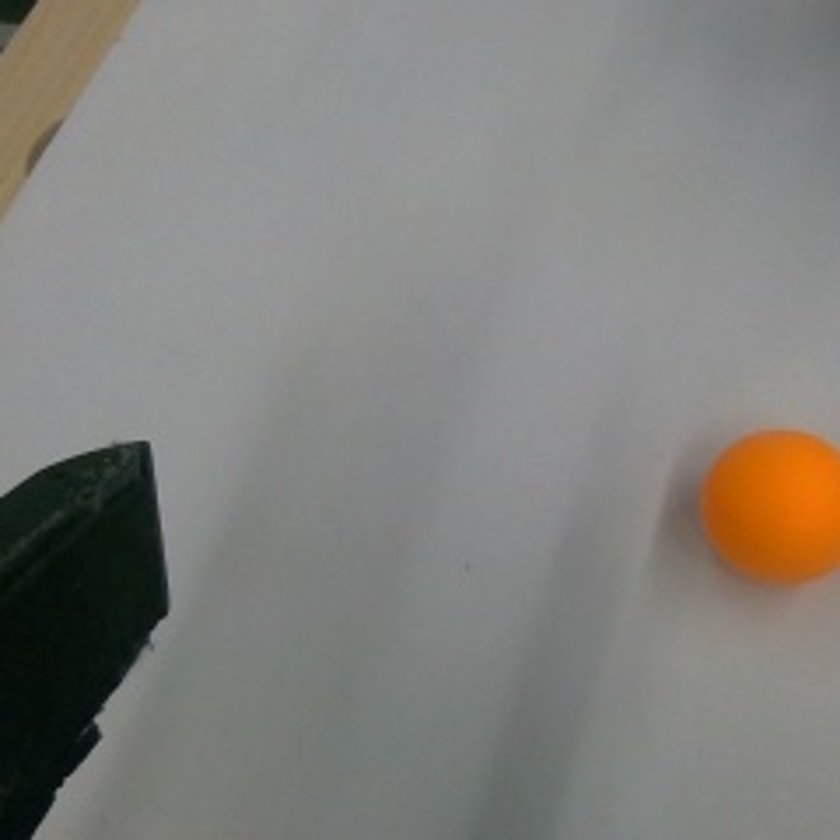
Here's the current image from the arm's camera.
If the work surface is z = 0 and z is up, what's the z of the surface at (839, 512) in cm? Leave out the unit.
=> 3.5
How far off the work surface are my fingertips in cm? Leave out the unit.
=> 11.9
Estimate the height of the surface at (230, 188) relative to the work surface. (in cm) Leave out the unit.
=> 0.0
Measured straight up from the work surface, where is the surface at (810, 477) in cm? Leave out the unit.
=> 3.8
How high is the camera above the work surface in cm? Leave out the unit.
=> 22.6
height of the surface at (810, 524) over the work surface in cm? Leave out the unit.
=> 3.5
